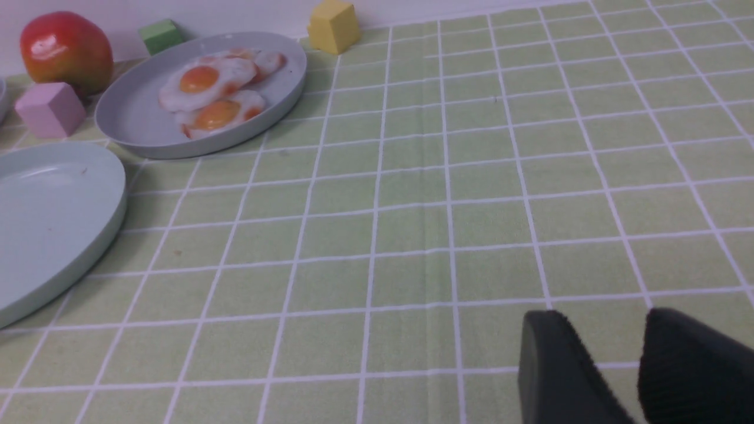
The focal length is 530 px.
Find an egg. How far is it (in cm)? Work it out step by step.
Pixel: (207, 85)
Edge pixels: (158, 101), (250, 60)
Size in pixels = sqrt((250 - 158)**2 + (101 - 60)**2) = 101 px
True size ~ 8.8 cm
Depth = focal length * true size / size in pixels = 530 * 8.8 / 101 = 46.2 cm
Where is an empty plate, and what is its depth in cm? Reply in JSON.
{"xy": [52, 206], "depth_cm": 39.9}
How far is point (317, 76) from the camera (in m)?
0.487
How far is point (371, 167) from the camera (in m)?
0.380
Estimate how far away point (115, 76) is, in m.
0.557
